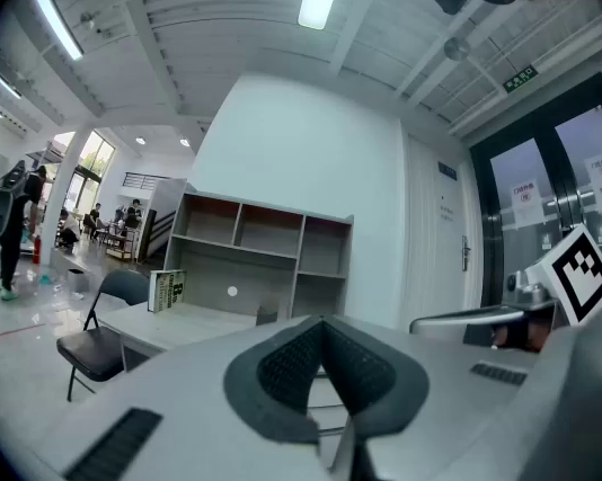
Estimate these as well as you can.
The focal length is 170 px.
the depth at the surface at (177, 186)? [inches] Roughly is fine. That's 161in.
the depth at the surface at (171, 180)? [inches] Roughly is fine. That's 149in.
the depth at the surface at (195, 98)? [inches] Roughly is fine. That's 66in.
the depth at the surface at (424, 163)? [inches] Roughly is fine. That's 45in.
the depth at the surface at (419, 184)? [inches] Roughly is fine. That's 43in.
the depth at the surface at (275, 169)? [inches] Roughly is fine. That's 36in.
